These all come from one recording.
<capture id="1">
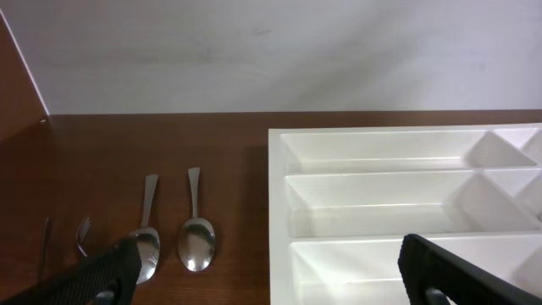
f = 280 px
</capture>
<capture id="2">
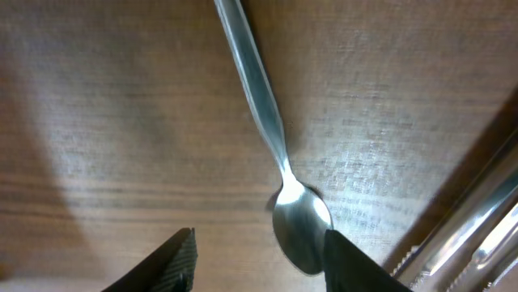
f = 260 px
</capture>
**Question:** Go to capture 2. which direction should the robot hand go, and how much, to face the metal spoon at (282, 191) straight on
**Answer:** Right: 0.5 in, up: 0.0 in.

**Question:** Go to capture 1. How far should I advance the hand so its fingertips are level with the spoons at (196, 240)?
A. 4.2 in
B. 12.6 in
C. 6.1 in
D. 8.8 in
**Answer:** C

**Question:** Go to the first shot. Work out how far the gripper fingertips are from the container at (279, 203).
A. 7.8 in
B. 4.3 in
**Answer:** A

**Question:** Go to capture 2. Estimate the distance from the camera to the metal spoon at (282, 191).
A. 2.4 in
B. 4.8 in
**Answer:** B

